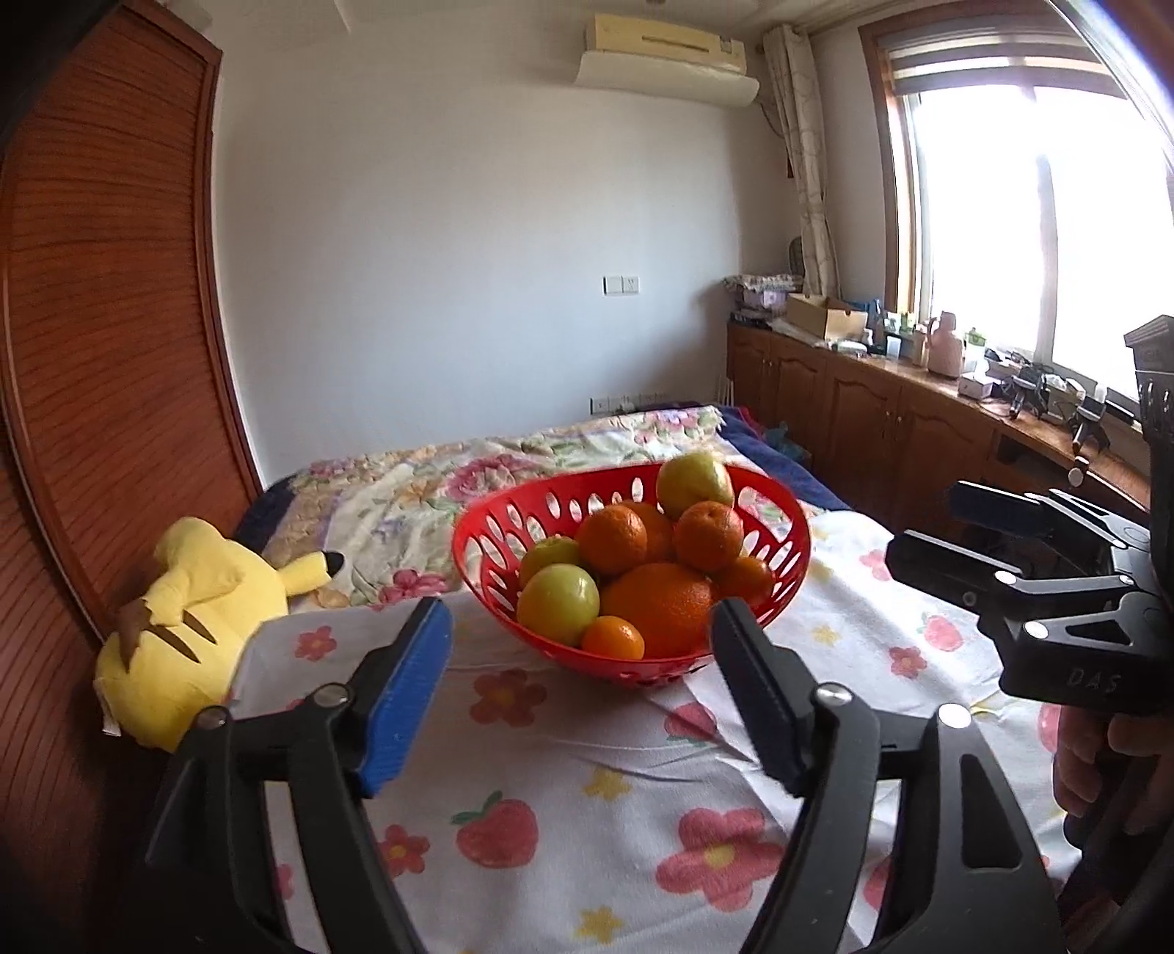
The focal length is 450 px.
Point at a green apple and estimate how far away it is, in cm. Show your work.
Pixel: (560, 601)
Opposite edges: (529, 582), (591, 622)
Apparent span = sqrt((591 - 529)**2 + (622 - 582)**2) = 74 px
Real span ~ 4.3 cm
Distance = focal length * real span / apparent span = 450 * 4.3 / 74 = 26.1 cm
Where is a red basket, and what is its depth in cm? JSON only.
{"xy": [499, 525], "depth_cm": 34.6}
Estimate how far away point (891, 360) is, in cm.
135.3
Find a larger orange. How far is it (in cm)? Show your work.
Pixel: (613, 538)
Opposite edges: (581, 556), (643, 524)
Apparent span = sqrt((643 - 581)**2 + (556 - 524)**2) = 70 px
Real span ~ 4.6 cm
Distance = focal length * real span / apparent span = 450 * 4.6 / 70 = 29.6 cm
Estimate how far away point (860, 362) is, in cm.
134.3
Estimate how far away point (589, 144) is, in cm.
160.3
